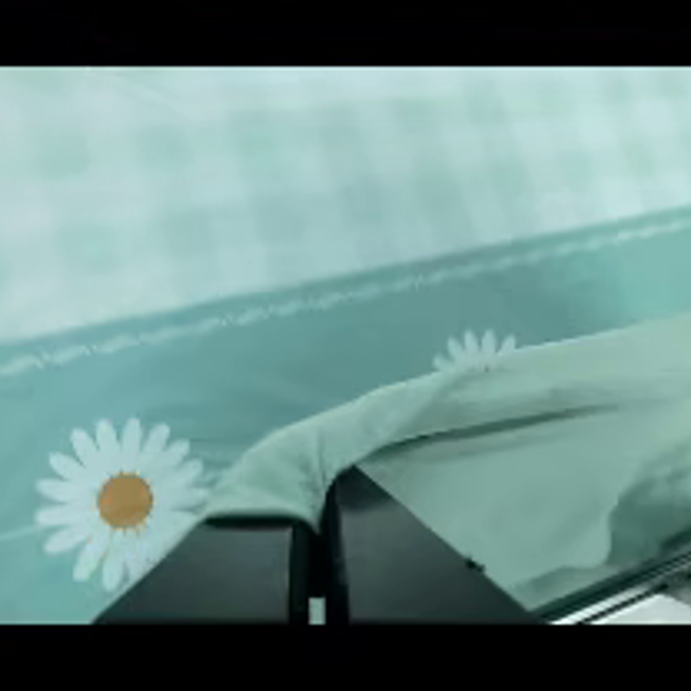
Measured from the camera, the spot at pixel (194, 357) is 59.5 centimetres away.
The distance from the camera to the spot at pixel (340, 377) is 63.3 centimetres.
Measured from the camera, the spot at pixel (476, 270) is 70.3 centimetres away.
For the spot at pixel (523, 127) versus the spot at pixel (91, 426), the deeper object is the spot at pixel (523, 127).
